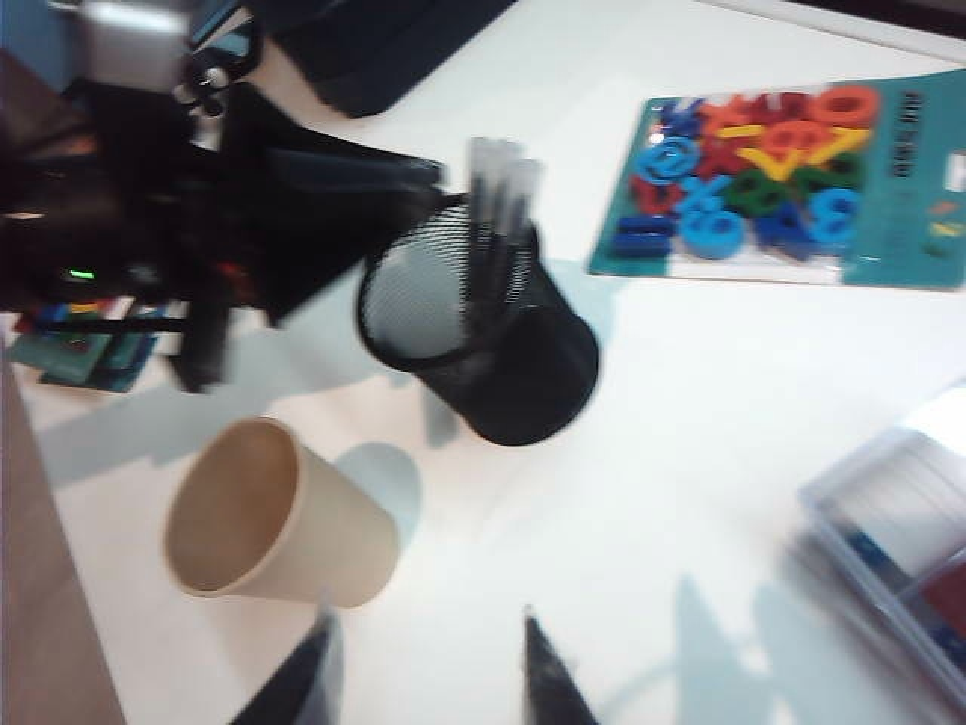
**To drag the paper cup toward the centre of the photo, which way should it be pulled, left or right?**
right

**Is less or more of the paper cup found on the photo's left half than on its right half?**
more

